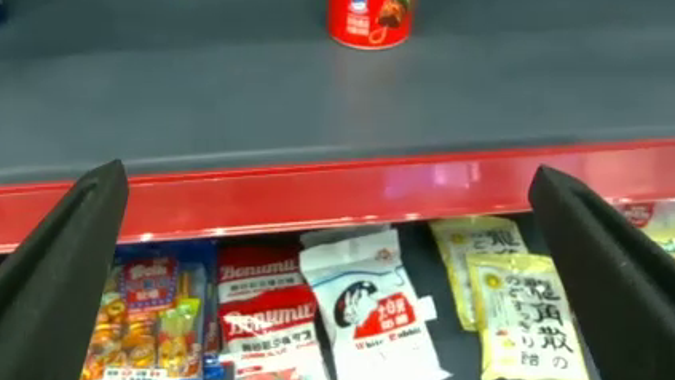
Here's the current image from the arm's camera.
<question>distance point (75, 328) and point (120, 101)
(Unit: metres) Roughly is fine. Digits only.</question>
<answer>0.30</answer>
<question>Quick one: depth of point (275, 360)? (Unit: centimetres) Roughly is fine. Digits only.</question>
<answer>63</answer>
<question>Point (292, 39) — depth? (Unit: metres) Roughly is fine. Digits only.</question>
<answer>0.43</answer>
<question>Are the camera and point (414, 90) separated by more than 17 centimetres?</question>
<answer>yes</answer>
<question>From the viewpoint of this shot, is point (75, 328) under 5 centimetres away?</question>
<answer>no</answer>
